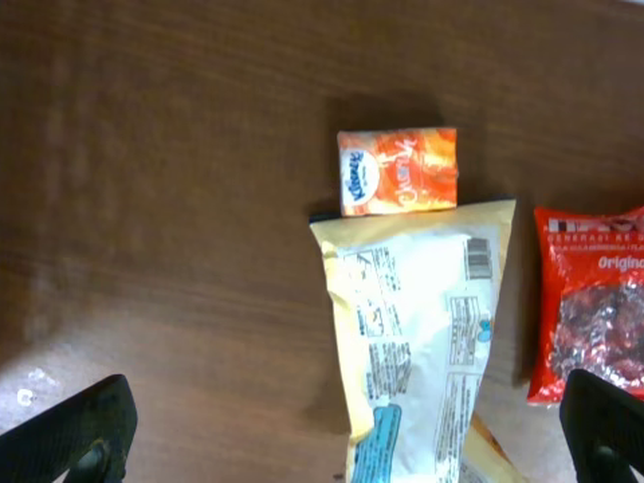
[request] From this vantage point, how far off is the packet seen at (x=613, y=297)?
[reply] Roughly 281 mm
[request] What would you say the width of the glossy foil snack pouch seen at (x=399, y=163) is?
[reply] Roughly 50 mm
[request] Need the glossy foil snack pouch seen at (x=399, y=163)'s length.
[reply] Roughly 72 mm
